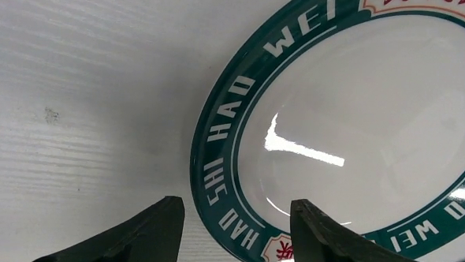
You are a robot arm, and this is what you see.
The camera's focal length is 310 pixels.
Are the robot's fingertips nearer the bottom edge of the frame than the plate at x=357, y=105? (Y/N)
Y.
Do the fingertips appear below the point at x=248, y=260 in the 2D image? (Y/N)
N.
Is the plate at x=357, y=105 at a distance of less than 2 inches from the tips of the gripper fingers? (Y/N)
N.
